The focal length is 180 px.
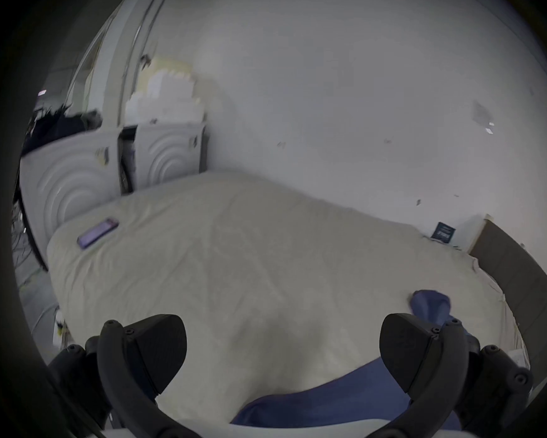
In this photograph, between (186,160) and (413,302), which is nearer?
(413,302)

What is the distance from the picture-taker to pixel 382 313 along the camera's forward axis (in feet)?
1.177

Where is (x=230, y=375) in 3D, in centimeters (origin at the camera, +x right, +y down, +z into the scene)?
(-7.8, 26.1, 21.6)

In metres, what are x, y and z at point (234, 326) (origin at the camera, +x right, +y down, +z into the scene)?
(-0.080, 0.211, 0.306)

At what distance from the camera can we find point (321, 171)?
1096mm

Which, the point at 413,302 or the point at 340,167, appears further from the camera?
the point at 340,167

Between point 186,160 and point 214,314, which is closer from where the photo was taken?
point 214,314

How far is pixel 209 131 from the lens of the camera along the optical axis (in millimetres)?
1302

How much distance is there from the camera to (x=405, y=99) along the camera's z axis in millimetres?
706

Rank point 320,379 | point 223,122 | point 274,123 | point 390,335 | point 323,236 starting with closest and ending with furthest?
point 390,335 → point 320,379 → point 323,236 → point 274,123 → point 223,122

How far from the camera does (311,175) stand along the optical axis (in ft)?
3.715

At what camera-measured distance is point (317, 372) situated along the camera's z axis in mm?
235

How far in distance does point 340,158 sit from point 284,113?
1.544 ft

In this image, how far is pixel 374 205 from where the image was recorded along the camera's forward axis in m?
1.032

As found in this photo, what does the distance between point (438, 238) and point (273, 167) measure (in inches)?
51.31

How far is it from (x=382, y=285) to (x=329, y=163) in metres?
0.824

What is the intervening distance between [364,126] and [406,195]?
20.06 inches

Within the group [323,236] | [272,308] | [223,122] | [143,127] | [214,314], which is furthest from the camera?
[223,122]

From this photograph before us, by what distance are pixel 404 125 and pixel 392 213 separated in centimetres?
57.4

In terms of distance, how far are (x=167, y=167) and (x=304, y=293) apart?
1079mm

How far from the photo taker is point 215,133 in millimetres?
1285

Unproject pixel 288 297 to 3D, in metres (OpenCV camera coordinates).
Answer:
(0.033, 0.184, 0.389)

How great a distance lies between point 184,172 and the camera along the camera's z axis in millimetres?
1149
